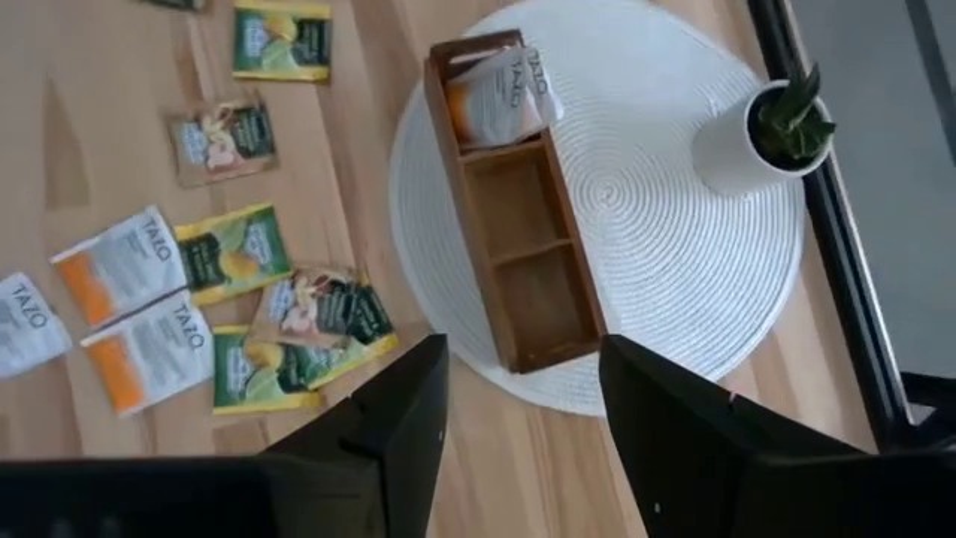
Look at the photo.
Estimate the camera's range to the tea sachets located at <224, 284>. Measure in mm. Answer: 367 millimetres.
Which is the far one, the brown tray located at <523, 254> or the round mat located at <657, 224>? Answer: The round mat.
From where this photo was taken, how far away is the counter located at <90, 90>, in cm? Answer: 37.2 centimetres.
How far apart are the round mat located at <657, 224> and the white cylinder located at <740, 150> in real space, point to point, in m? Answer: 0.086 metres.
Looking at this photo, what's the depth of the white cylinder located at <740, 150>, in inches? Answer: 14.4 inches.
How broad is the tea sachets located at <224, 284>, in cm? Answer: 7.5 centimetres.
